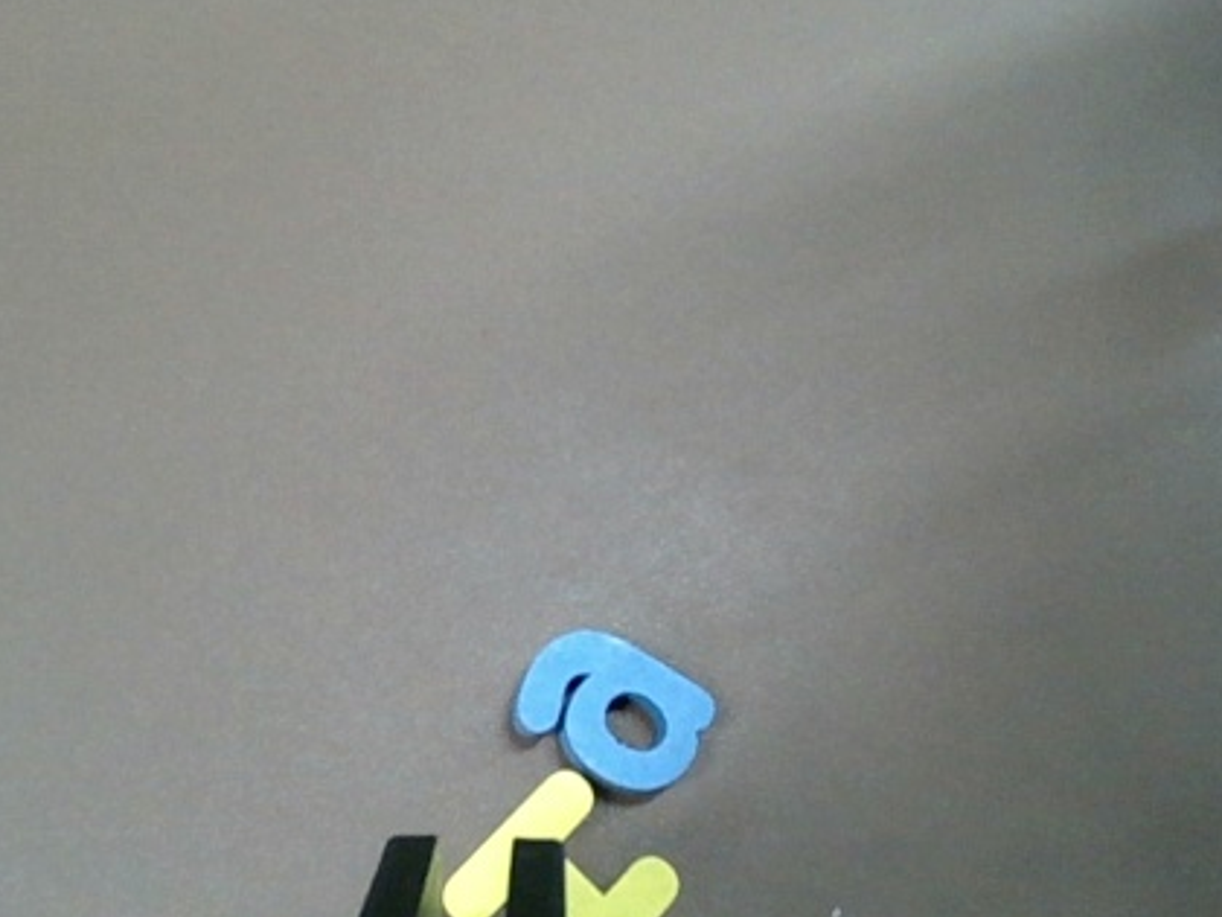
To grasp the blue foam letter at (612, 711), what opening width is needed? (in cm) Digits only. 3.4
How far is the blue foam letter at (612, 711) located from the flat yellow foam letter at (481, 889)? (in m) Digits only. 0.039
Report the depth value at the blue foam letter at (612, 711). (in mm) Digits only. 207
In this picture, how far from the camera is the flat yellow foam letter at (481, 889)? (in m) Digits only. 0.191
